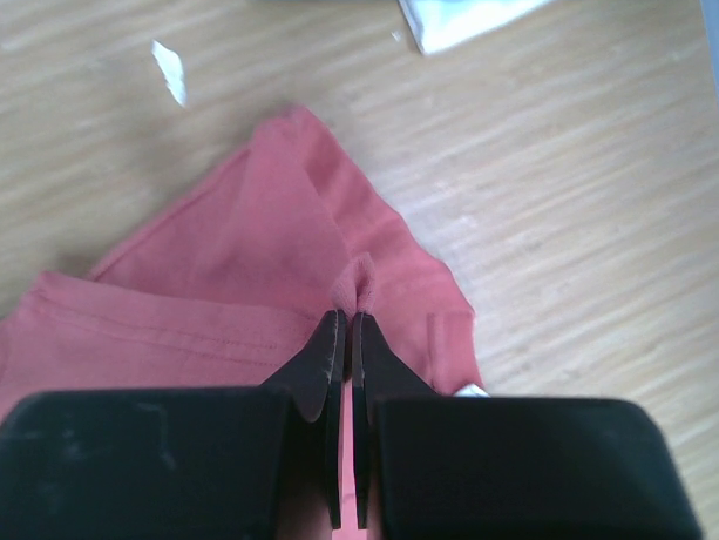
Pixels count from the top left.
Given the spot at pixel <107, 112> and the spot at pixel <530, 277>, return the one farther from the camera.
spot at pixel <530, 277>

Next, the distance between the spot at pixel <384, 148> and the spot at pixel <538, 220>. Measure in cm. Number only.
10.5

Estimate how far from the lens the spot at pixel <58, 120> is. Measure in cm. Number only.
22.1

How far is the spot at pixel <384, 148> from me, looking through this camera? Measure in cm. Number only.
25.3

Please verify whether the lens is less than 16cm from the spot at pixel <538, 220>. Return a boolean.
false

